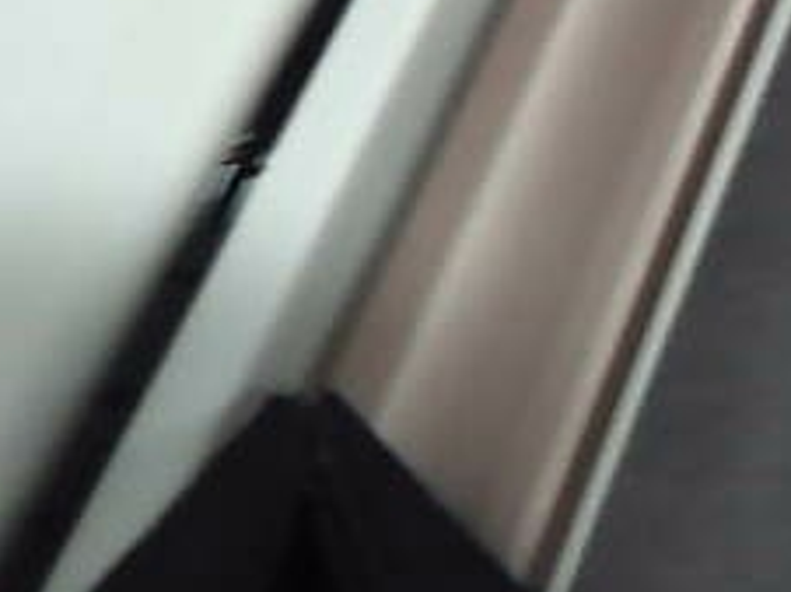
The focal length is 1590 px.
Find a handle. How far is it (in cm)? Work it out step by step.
Pixel: (491, 338)
Edges: (473, 70), (708, 163)
Apparent size = √((708 - 473)² + (163 - 70)²) = 253 px
Real size ≈ 2.3 cm
Distance = focal length × real size / apparent size = 1590 × 2.3 / 253 = 14.5 cm
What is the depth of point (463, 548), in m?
0.101
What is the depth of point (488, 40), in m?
0.156
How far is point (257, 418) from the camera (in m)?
0.124
